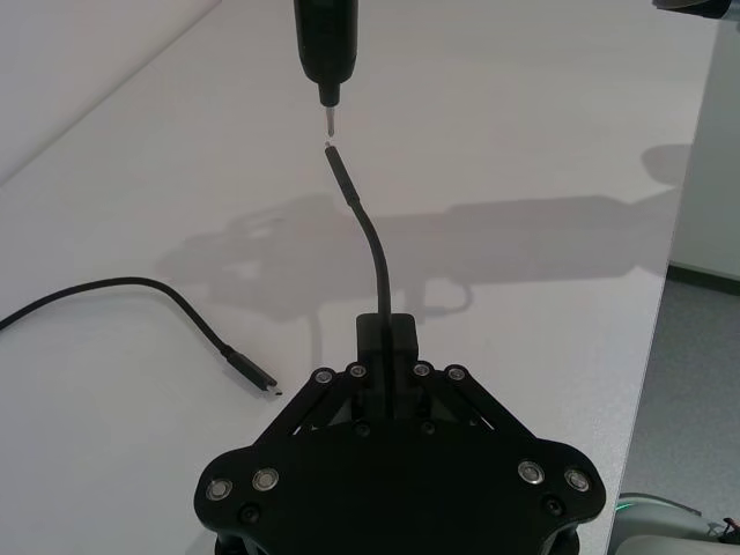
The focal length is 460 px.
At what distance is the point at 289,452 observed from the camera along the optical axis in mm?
106

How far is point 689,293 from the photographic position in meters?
1.177

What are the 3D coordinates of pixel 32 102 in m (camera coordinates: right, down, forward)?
(-0.321, -0.159, 0.427)

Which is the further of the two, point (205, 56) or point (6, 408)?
point (205, 56)

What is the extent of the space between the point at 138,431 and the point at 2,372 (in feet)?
0.388

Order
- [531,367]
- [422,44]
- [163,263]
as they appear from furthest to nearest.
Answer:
[422,44] > [163,263] > [531,367]

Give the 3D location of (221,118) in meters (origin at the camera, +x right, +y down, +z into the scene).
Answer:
(-0.145, -0.146, 0.436)

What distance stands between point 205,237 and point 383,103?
0.189 m

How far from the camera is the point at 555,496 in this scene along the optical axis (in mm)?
95

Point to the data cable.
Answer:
[372,248]

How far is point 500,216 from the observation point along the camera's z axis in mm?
287

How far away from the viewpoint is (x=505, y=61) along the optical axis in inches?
16.09

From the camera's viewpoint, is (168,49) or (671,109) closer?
(671,109)

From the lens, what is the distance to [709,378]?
3.386 ft

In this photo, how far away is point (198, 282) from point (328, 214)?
98 mm

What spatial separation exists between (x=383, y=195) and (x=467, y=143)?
0.262ft

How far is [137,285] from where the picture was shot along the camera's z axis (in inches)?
12.00

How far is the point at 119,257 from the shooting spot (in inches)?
12.87
